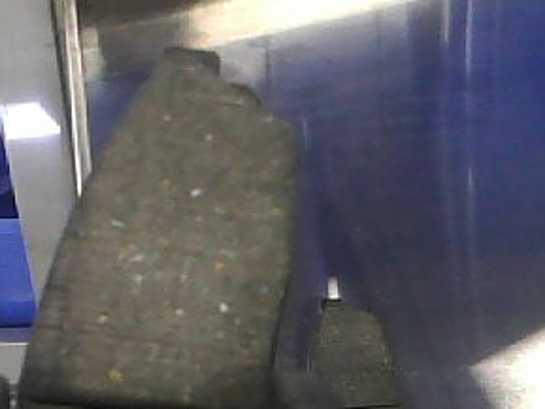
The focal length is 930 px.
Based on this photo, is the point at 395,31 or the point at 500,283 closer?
the point at 500,283

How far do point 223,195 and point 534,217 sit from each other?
329mm

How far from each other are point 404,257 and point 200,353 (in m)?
0.327

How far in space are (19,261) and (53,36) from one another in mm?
322

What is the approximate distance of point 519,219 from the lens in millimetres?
457

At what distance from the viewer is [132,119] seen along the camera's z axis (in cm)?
15.9

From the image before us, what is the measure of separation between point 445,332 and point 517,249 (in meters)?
0.062

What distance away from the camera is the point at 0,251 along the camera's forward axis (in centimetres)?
84.1

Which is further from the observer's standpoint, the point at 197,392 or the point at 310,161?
the point at 310,161

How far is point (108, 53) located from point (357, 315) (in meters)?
0.236

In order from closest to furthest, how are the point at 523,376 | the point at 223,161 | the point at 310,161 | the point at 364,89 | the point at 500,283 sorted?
the point at 223,161
the point at 523,376
the point at 500,283
the point at 310,161
the point at 364,89

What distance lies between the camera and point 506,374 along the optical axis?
392mm

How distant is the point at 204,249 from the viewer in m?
0.134

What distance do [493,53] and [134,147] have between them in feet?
1.408

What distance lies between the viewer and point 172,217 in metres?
0.142

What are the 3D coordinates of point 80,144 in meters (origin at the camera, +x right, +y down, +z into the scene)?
(-0.105, -0.033, 0.501)

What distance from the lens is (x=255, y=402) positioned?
4.42 inches

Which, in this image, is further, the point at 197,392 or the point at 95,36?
the point at 95,36

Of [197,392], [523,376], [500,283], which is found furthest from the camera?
[500,283]

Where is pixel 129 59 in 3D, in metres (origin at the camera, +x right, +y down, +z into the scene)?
(-0.083, -0.085, 0.536)

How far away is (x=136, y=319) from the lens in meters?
0.117

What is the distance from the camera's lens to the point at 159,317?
0.117 metres

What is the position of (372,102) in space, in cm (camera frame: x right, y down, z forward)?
(5.3, -5.5, 51.6)
